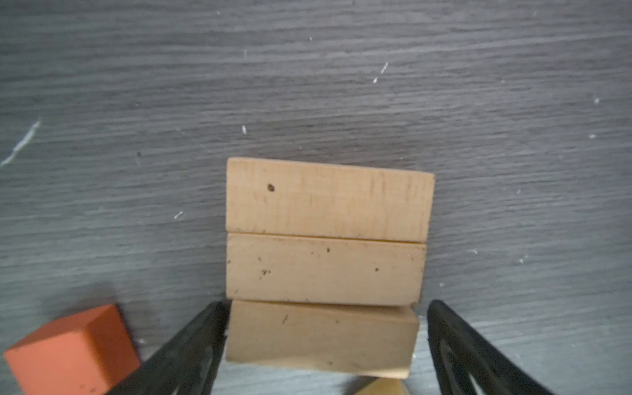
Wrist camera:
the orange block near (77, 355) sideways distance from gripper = Left by 9 cm.
